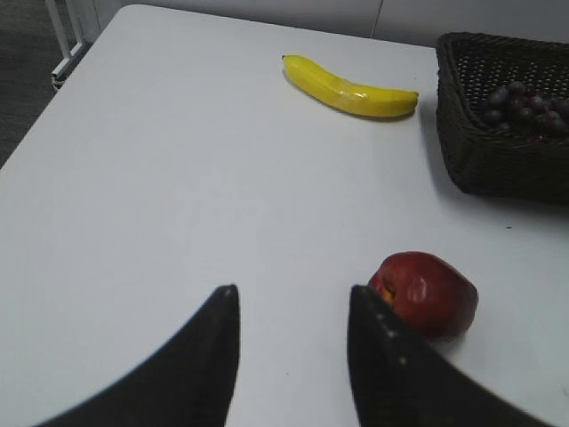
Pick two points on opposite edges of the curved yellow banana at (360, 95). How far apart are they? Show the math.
Real size ≈ 16.4 cm
Edge pixels: (284, 72), (414, 112)
Size in pixels = √((414 − 284)² + (112 − 72)²) = 136 px
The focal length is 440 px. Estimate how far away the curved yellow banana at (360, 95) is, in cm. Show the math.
Distance from the camera = focal length × real size ÷ size in pixels = 440 × 16.4 ÷ 136 = 53.1 cm
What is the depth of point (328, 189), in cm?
44.0
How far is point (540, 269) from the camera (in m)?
0.39
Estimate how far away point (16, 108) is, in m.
1.57
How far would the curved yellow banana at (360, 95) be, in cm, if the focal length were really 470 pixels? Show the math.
Distance from the camera = focal length × real size ÷ size in pixels = 470 × 16.4 ÷ 136 = 56.7 cm
